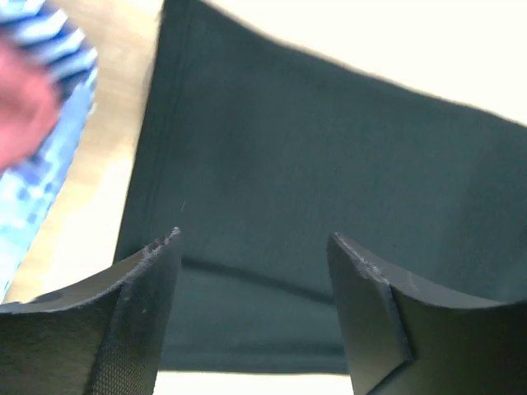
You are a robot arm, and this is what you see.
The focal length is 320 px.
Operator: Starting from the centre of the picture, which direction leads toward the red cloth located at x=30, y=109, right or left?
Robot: Left.
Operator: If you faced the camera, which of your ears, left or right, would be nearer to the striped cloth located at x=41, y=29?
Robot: Right.
